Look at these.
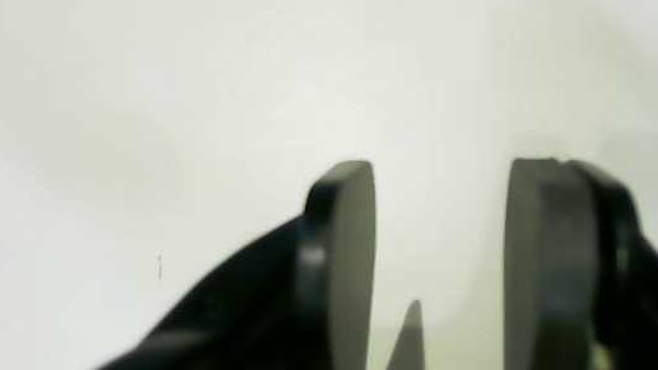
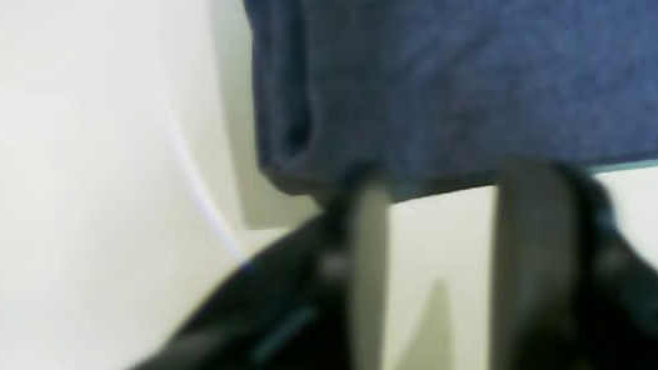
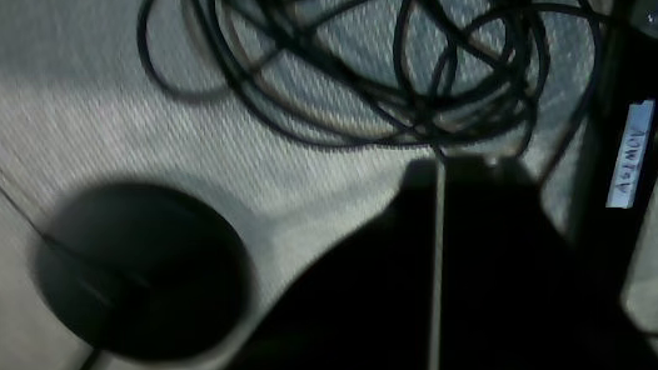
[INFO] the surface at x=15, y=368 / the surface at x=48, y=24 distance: 0.147 m.
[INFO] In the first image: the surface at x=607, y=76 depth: 0.185 m.
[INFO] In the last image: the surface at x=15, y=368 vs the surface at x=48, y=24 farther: The surface at x=15, y=368.
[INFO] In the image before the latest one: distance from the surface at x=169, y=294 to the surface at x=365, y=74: 0.081 m.
